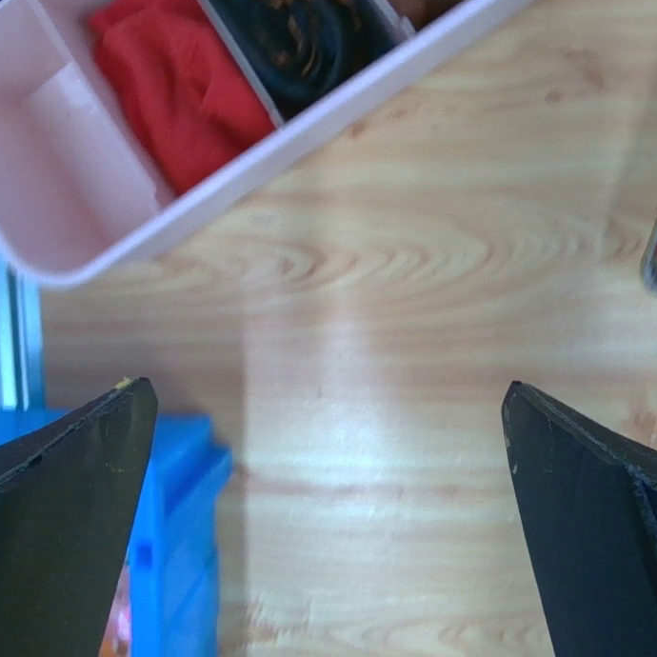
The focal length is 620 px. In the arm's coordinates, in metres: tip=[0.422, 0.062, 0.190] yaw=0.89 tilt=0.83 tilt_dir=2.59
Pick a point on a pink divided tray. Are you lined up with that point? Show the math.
Pink divided tray: at (4, 93)
Spot straight below the gripper: (375, 339)
Error right in the picture ≈ -0.190 m
Error up in the picture ≈ 0.124 m
Picture right, in the arm's axes = (cos(yaw), sin(yaw)) = (cos(0.89), sin(0.89)) = (0.629, 0.777)
Picture up, in the arm's axes = (-sin(yaw), cos(yaw)) = (-0.777, 0.629)
Move = error right × picture right + error up × picture up = -0.190 × (0.629, 0.777) + 0.124 × (-0.777, 0.629) = (-0.216, -0.070) m
Target = tip + move = (0.422, 0.062) + (-0.216, -0.070) = (0.206, -0.008) m
Distance to move = √((-0.216)² + (-0.070)²) = 0.227 m
Lined up (within 0.02 m)? 0.227 ≥ 0.02, so no
